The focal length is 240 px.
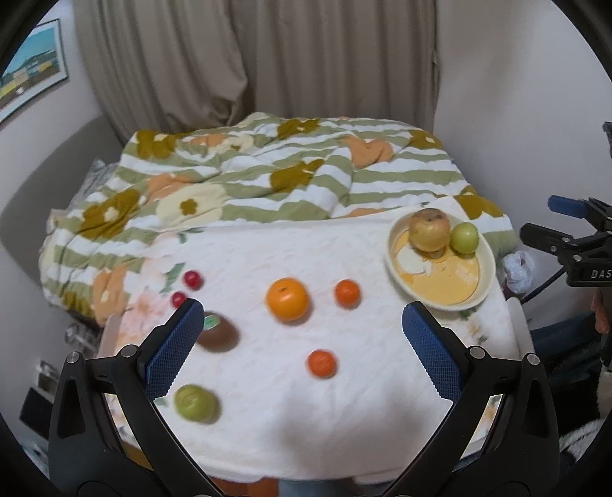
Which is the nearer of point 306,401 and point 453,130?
point 306,401

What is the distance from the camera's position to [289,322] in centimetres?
31.1

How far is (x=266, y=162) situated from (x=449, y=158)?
2.578ft

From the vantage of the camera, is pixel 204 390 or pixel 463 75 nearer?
pixel 204 390

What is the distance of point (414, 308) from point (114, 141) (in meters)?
1.840

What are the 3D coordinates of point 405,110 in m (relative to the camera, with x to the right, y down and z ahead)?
(0.654, -0.802, 1.280)

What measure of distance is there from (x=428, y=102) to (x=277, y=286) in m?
1.389

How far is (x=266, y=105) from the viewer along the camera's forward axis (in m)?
1.266

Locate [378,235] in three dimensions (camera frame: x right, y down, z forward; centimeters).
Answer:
(12.9, 0.2, 40.1)

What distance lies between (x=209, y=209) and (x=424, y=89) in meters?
1.340

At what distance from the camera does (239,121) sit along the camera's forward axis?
51.25 inches

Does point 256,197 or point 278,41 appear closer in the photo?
point 256,197

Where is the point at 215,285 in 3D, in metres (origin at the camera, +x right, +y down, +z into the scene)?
(-0.144, 0.082, 0.359)

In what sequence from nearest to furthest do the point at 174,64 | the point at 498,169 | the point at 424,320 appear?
the point at 424,320 < the point at 498,169 < the point at 174,64

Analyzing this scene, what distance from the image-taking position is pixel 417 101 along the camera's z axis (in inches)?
47.46

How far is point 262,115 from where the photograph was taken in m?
1.232

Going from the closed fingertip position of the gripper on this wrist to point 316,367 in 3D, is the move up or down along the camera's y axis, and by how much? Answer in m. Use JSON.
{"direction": "down", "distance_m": 0.120}

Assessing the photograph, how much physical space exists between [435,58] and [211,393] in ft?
5.218

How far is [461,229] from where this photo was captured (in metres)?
0.330

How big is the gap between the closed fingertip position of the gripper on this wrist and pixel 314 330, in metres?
0.194

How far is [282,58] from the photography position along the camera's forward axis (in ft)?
3.501

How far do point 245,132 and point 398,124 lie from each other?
0.821m

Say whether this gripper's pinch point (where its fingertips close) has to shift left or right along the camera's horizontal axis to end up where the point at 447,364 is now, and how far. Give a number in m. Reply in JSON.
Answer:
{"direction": "right", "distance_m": 0.051}

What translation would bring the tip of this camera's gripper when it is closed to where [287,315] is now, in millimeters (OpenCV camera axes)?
(-21, 69, 158)

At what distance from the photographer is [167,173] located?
2.863 feet

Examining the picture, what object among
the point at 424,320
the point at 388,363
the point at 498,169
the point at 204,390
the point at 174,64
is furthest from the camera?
the point at 174,64

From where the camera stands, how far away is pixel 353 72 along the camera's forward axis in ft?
3.645
